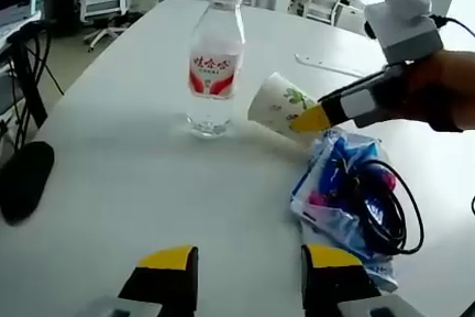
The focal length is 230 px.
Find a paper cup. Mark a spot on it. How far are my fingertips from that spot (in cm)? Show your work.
Where the fingertips would meet: at (245, 235), depth ≈ 12.4 cm
Paper cup: at (280, 102), depth ≈ 25.3 cm
Forward = object depth - fingertip depth = 25.3 - 12.4 = 12.9 cm
Right of the fingertips ≈ 3.7 cm
Down from the fingertips ≈ -9.8 cm
Total distance = √(forward² + right² + down²) = √(12.9² + 3.7² + (-9.8)²) = 16.6 cm
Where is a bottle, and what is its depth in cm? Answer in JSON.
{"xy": [219, 40], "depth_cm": 19.6}
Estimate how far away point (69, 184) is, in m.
0.19
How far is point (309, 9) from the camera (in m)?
2.74
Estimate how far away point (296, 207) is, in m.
0.21
